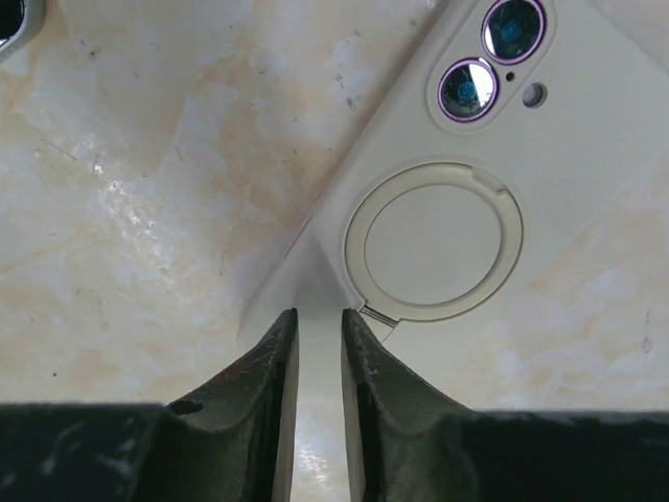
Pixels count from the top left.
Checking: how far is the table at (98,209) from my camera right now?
Estimated at 14.7 centimeters.
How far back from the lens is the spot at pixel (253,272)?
Maybe 16.0 centimeters.
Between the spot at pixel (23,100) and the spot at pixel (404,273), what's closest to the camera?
The spot at pixel (23,100) is closer.
